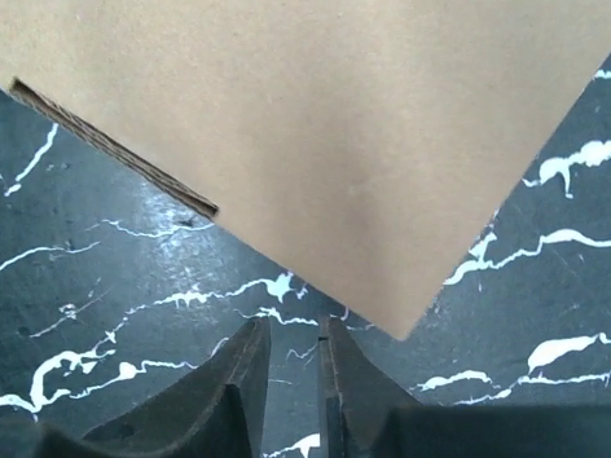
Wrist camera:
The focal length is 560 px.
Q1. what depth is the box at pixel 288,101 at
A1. 14.0 cm.

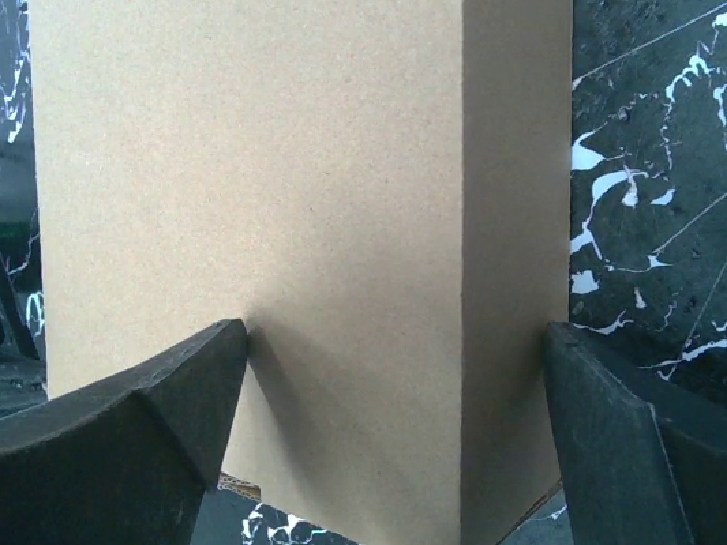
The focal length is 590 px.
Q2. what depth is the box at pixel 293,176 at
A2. 14.2 cm.

